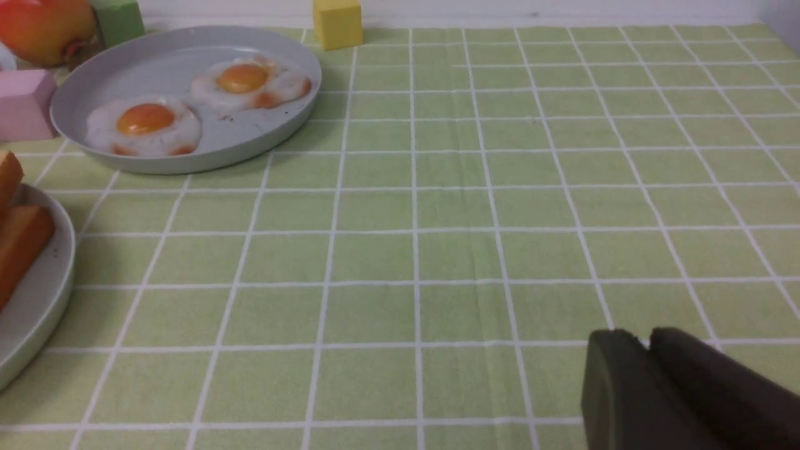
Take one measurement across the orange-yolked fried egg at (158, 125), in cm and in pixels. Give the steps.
Real span: about 7.7 cm
Opposite edges: (87, 125), (200, 125)
Span in pixels = 200 - 87 = 113 px
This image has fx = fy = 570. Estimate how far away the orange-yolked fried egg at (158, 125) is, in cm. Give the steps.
Distance from the camera = focal length * real span / span in pixels = 570 * 7.7 / 113 = 38.8 cm
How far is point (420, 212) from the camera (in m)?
0.341
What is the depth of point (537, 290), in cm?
29.8
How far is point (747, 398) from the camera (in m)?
0.085
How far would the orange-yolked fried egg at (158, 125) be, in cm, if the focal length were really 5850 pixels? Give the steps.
Distance from the camera = focal length * real span / span in pixels = 5850 * 7.7 / 113 = 398.6 cm
